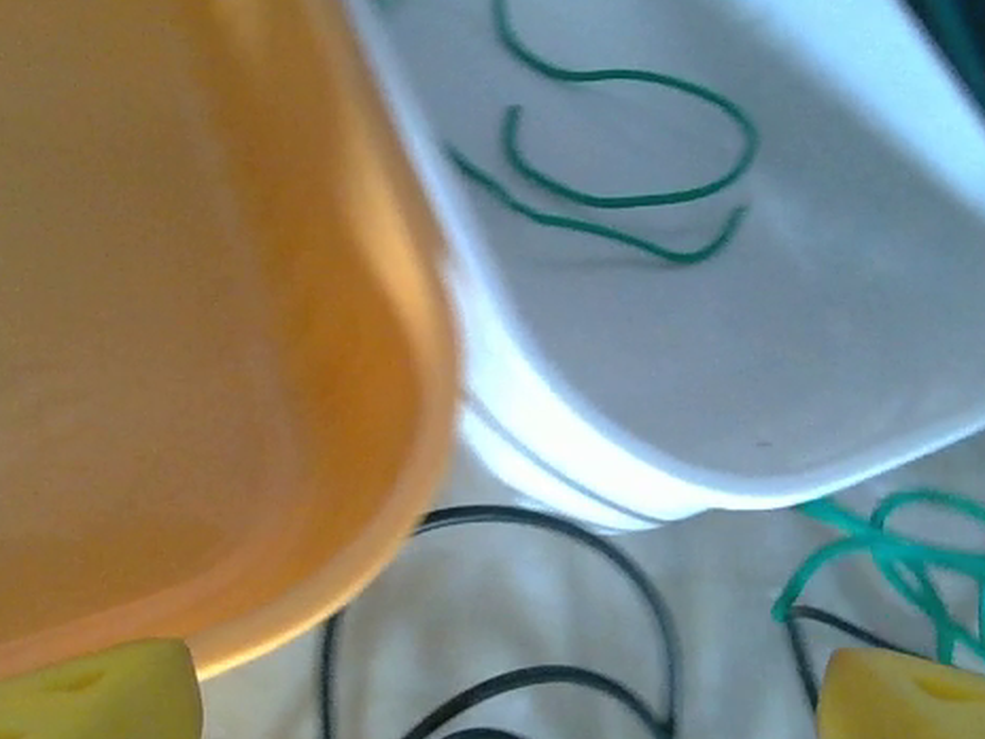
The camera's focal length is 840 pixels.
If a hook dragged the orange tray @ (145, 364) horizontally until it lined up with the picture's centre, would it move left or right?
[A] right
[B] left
A
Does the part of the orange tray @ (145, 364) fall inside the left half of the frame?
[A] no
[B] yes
B
